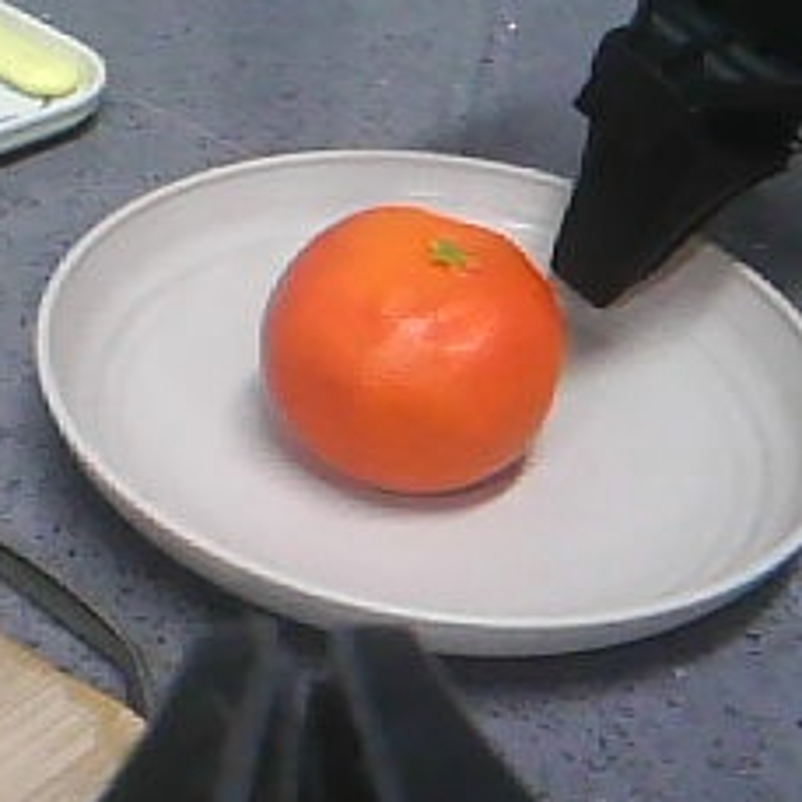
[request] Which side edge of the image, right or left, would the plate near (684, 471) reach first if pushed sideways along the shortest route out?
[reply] right
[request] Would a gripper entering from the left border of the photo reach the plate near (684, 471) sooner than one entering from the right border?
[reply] no
